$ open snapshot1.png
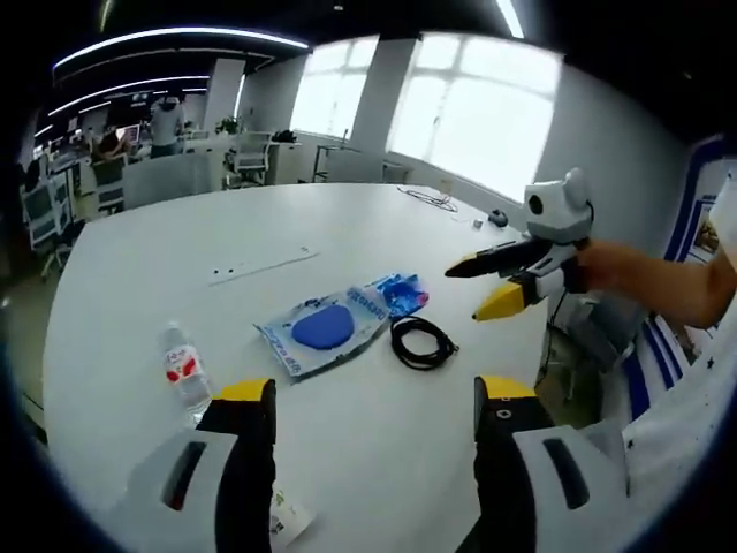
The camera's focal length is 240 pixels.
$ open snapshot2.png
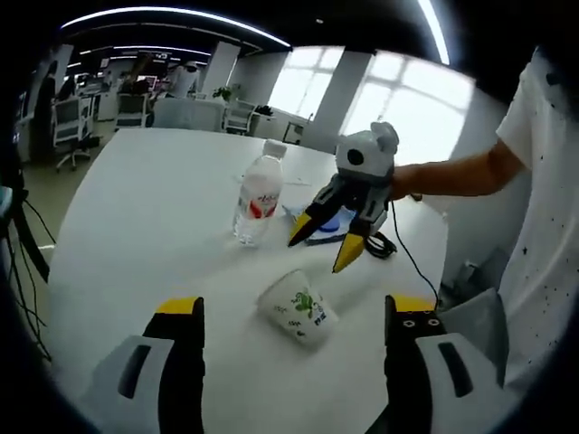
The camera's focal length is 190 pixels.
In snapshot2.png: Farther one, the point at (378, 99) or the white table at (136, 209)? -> point at (378, 99)
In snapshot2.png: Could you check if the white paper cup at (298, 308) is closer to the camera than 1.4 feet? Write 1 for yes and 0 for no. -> 1
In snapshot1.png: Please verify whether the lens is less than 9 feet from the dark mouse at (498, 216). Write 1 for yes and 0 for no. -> 1
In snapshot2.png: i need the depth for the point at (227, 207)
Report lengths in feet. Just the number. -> 1.3
